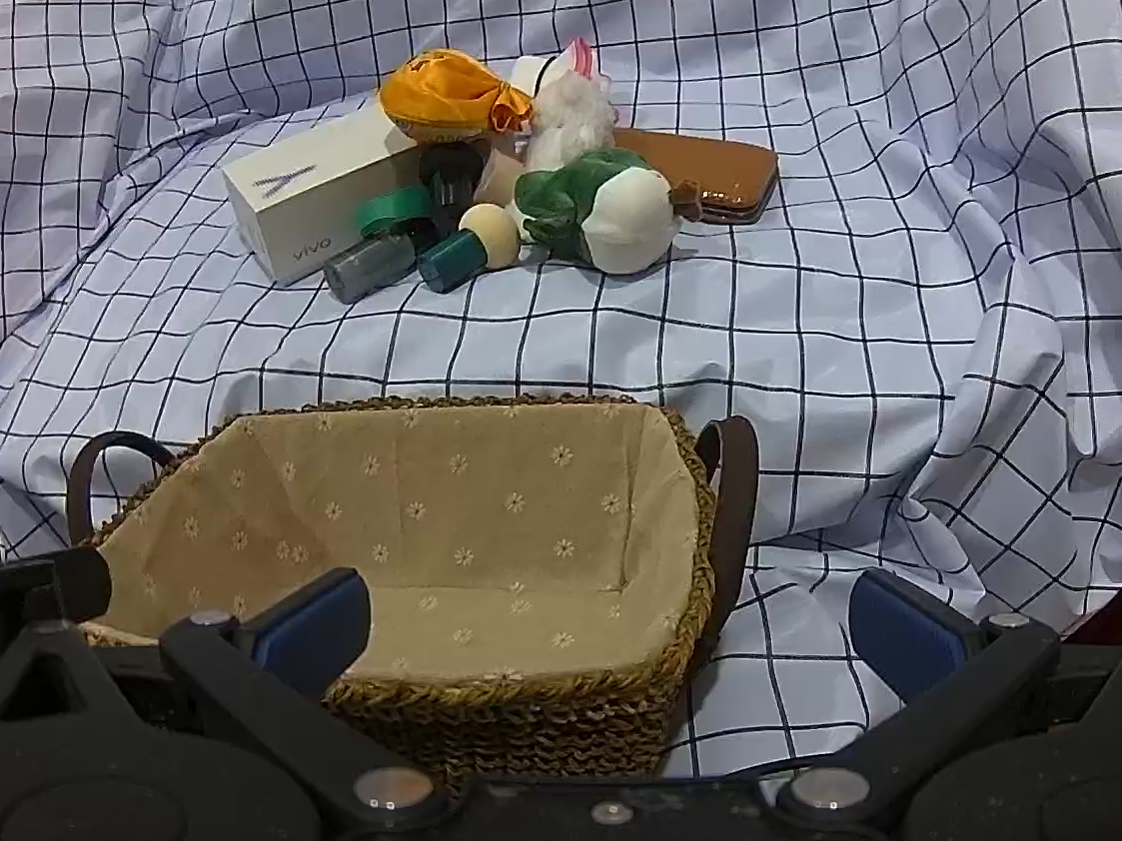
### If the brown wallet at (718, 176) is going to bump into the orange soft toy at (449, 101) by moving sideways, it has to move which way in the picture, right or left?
Left

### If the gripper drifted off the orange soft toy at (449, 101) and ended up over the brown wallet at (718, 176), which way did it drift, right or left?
Right

